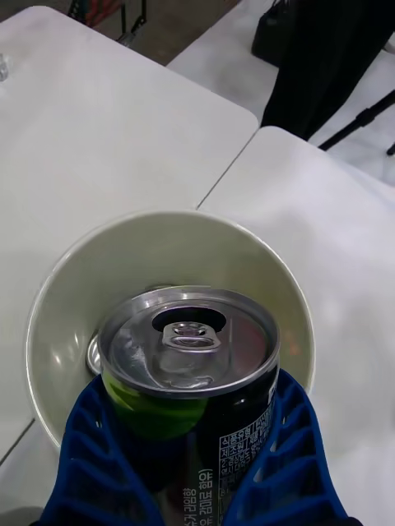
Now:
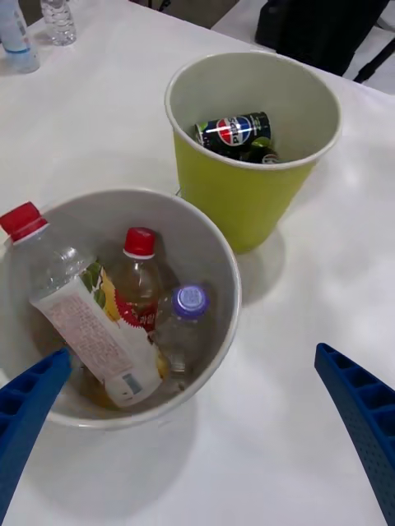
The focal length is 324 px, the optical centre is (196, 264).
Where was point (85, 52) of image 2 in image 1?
[17, 97]
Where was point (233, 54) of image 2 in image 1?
[163, 214]
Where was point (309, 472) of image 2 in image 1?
out of view
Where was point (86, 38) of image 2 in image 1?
[22, 76]
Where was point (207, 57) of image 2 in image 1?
[120, 220]
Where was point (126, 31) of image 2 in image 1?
[75, 70]
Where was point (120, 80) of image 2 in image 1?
[55, 144]
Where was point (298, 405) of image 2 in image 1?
out of view
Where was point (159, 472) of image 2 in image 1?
out of view
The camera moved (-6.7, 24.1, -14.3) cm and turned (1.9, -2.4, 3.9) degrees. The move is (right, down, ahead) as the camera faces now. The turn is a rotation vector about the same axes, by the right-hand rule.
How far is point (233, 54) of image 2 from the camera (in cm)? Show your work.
Match in image 1: (163, 214)
Lens distortion: small
Corrected for the turn = (163, 214) rotated by (-1.9, 2.4, -3.9) degrees = (174, 227)
Parallax in y = 227 - 54 = 173 px
Pixels from centre = 227 - 264 = -37 px
Depth = (focal length * move down - pixels from centre * move ahead) / parallax = (324 * 24.1 - (-37) * (-14.3)) / 173 = (7808.4 - 529.1) / 173 = 7279.3 / 173 = 42.1 cm
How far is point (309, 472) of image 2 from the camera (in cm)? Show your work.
Match in image 1: out of view, so can't triangulate
Estimated depth ~ 40.0 cm
